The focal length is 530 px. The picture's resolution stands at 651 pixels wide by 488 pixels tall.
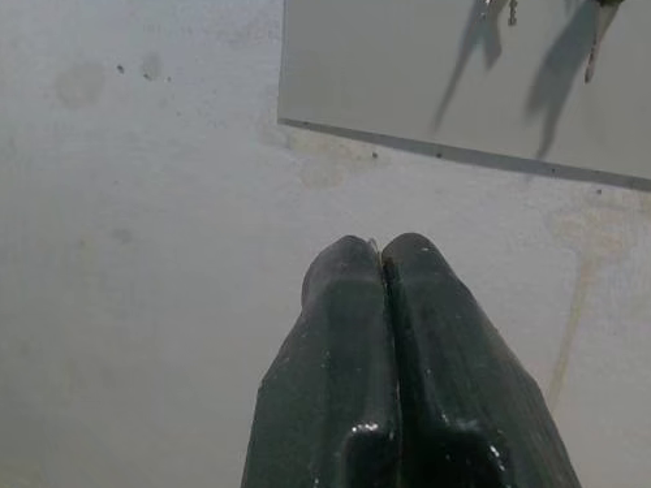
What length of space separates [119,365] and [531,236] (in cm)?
53.0

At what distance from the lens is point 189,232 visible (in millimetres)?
566

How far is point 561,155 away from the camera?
38.3 centimetres

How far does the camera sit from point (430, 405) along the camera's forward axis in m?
0.06

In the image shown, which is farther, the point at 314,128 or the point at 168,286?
the point at 168,286

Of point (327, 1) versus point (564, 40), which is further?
point (327, 1)

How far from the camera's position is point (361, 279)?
7.7 centimetres

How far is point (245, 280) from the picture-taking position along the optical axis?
21.76 inches

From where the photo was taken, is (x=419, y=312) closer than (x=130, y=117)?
Yes

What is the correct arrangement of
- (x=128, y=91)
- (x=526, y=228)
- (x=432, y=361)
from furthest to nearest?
(x=128, y=91)
(x=526, y=228)
(x=432, y=361)

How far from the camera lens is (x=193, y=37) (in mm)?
488

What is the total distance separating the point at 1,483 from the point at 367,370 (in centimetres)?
109.1

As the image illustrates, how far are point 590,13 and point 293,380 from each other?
1.219ft

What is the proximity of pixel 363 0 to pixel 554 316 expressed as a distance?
0.948ft

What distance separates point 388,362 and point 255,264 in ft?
1.58

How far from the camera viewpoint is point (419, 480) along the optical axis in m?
0.06

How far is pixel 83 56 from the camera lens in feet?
1.81

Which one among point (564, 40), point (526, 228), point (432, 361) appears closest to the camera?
point (432, 361)

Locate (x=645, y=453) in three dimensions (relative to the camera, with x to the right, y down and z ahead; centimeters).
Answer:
(25.4, 16.6, 42.9)

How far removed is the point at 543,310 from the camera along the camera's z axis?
0.43 metres

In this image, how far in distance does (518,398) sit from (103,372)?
0.73 meters

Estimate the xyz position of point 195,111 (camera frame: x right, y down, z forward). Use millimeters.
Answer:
(-125, -128, 513)

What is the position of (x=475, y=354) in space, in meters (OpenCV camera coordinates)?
(0.018, 0.013, 0.065)
